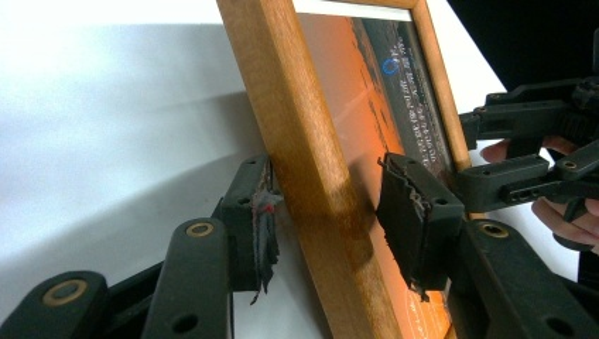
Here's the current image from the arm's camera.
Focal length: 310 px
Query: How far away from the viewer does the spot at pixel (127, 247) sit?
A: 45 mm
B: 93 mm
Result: B
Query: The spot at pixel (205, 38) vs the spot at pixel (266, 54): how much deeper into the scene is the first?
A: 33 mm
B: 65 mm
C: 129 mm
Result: B
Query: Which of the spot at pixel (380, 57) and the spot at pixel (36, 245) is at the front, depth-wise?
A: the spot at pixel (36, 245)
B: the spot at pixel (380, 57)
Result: A
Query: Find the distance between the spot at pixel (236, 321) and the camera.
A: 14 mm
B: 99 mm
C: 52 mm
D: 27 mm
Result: B
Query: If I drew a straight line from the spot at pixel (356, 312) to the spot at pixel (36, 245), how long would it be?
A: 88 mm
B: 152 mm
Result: A
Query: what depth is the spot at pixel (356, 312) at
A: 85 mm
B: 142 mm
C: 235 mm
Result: A
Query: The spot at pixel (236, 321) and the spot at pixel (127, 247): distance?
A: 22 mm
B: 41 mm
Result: B
